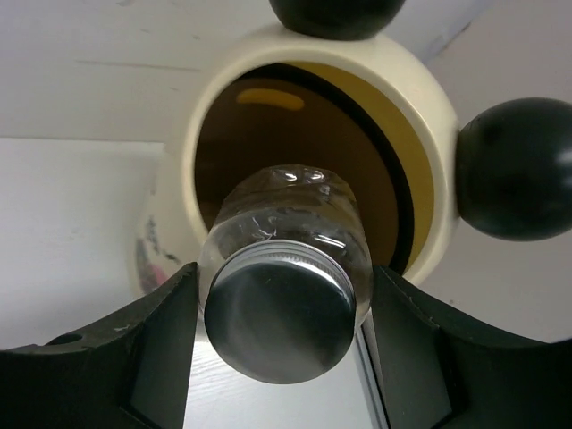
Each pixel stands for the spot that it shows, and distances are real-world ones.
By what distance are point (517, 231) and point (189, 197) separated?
0.555ft

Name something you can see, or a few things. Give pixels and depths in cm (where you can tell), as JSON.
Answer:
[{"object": "clear silver-capped bottle", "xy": [286, 228]}, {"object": "bin", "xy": [427, 107], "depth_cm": 18.0}]

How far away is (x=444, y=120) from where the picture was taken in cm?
18.5

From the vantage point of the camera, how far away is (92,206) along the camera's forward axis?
1.325 ft

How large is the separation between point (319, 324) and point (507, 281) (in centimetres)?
33.8

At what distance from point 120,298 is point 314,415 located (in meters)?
0.279

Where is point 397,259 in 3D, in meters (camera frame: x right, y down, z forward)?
(0.065, 0.026, 0.215)

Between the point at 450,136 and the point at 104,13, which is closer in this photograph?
the point at 450,136

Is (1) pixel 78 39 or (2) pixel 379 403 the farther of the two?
(2) pixel 379 403

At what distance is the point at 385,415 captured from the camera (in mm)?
494

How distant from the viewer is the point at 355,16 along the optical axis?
0.162 meters

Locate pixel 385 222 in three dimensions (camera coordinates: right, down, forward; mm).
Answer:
(63, 4, 231)

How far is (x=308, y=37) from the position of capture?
17.8cm

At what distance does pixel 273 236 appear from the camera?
0.125 metres

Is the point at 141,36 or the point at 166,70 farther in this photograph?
the point at 166,70

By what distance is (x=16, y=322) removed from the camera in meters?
0.338

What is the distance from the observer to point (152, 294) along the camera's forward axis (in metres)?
0.108

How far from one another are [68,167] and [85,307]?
16.3 cm
